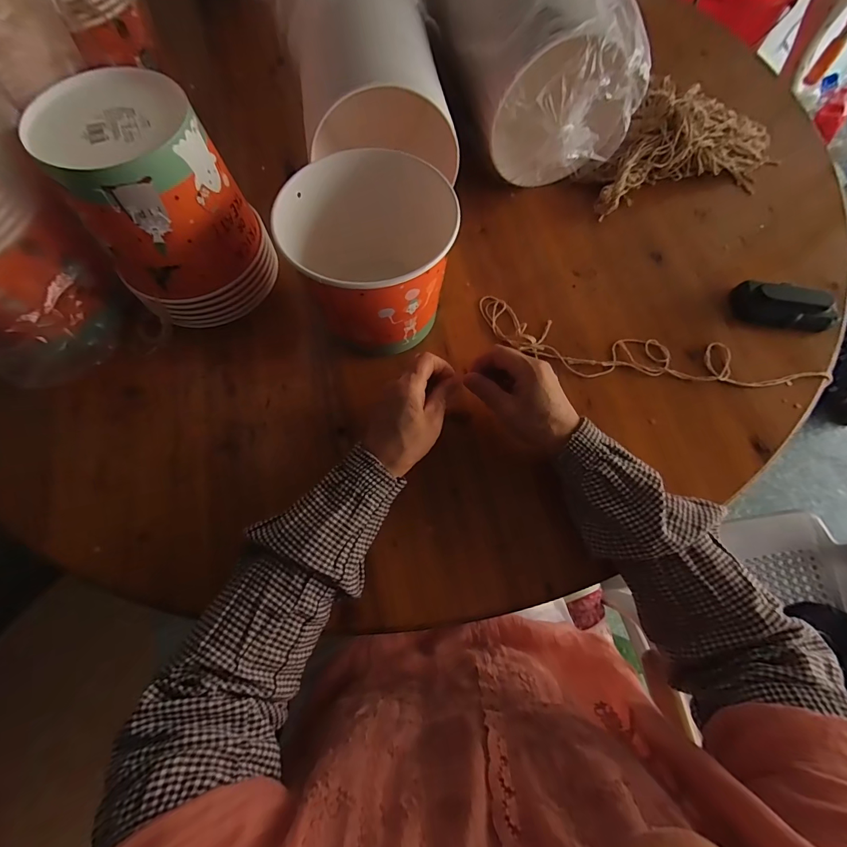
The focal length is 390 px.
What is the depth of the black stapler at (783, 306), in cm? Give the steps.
Opposite edges: (727, 300), (838, 312)
Real span ≈ 12.9 cm
Span in pixels = √((838 − 727)² + (312 − 300)²) = 112 px
Distance from the camera = focal length × real span / span in pixels = 390 × 12.9 / 112 = 44.9 cm
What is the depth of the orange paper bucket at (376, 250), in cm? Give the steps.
Opposite edges: (367, 147), (367, 351)
Real span ≈ 21.3 cm
Span in pixels = 351 − 147 = 204 px
Distance from the camera = focal length × real span / span in pixels = 390 × 21.3 / 204 = 40.7 cm
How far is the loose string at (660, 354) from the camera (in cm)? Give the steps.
Opposite edges: (478, 308), (832, 379)
Real span ≈ 40.5 cm
Span in pixels = √((832 − 478)² + (379 − 308)²) = 361 px
Distance from the camera = focal length × real span / span in pixels = 390 × 40.5 / 361 = 43.8 cm
